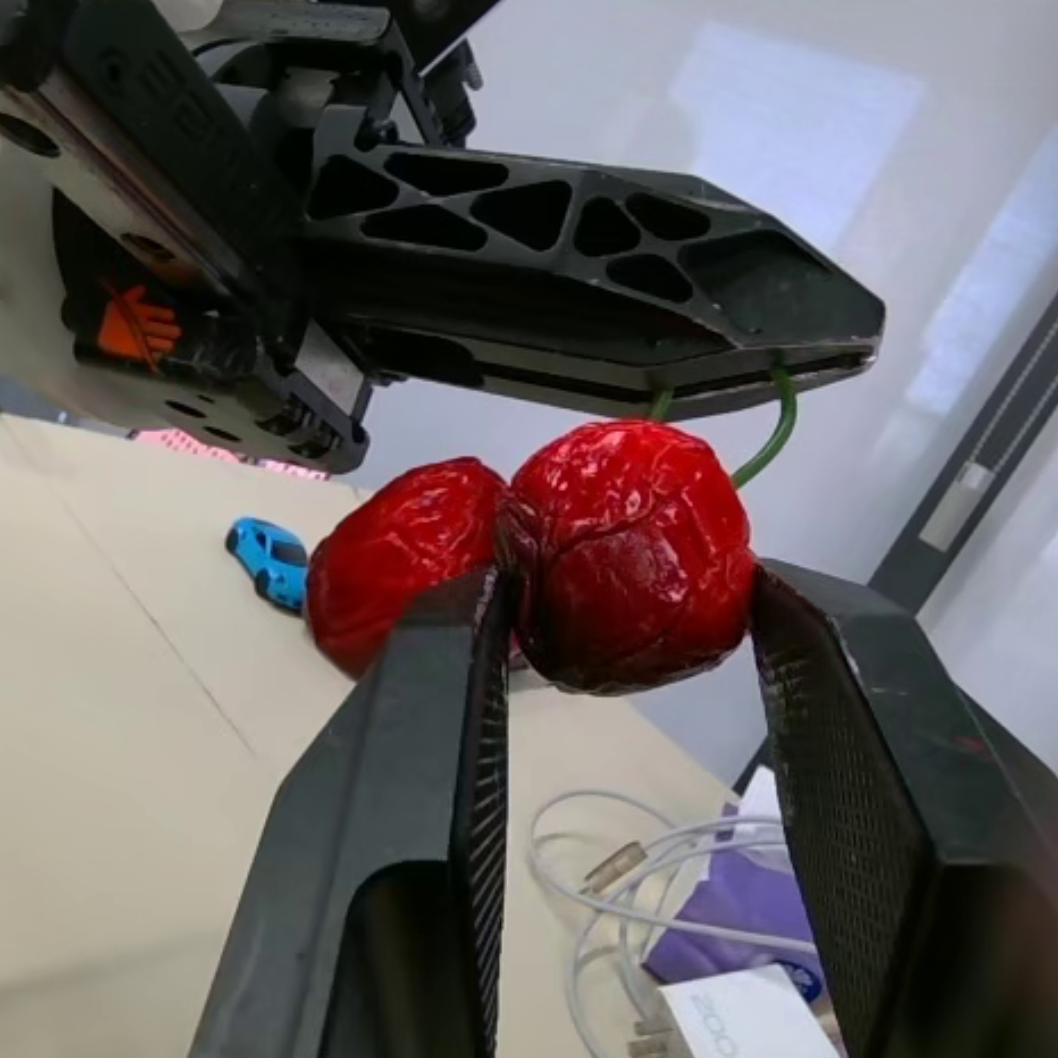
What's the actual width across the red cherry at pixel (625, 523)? approximately 2.5 cm
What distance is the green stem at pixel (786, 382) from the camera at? approximately 10.8 cm
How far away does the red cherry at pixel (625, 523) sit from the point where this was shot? approximately 9.3 cm
